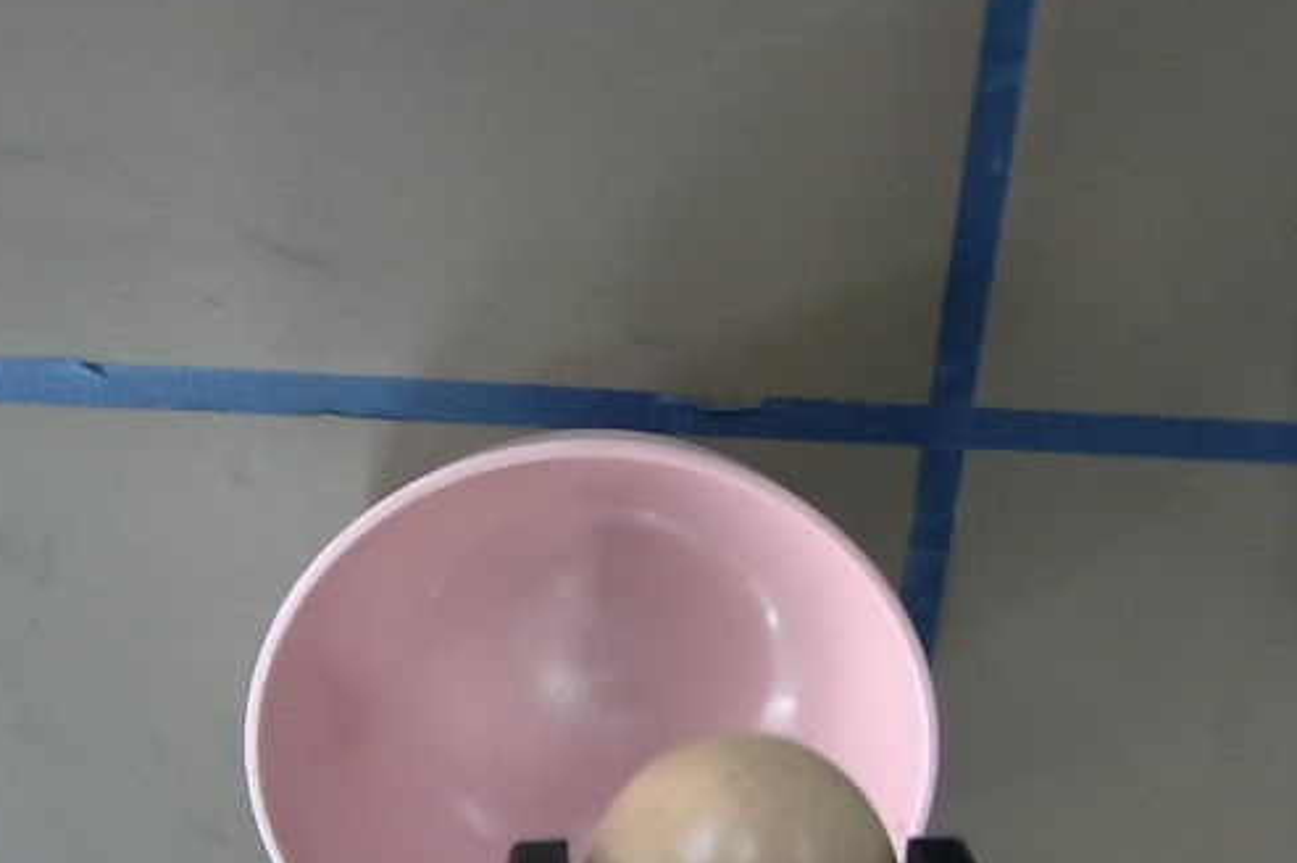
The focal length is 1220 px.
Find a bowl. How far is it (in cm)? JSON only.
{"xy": [572, 603], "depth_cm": 27.4}
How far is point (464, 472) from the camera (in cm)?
21.5
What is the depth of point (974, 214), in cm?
25.5
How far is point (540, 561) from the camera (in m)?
0.269
